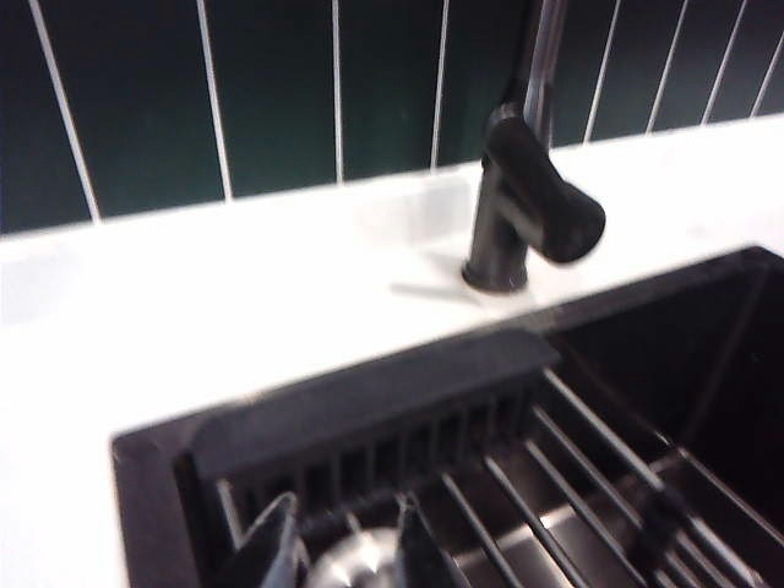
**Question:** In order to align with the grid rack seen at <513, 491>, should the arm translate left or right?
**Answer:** right

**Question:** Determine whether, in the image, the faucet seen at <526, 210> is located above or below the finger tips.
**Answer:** above

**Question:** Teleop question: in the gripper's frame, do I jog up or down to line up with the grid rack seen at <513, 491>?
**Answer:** down

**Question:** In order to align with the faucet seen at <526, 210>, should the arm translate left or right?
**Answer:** right

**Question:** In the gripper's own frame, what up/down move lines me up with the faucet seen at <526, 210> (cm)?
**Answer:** down: 3.6 cm

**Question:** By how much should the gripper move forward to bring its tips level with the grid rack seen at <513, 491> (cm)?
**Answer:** about 17.3 cm

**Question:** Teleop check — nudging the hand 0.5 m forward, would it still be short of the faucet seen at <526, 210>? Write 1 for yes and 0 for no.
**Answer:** 0

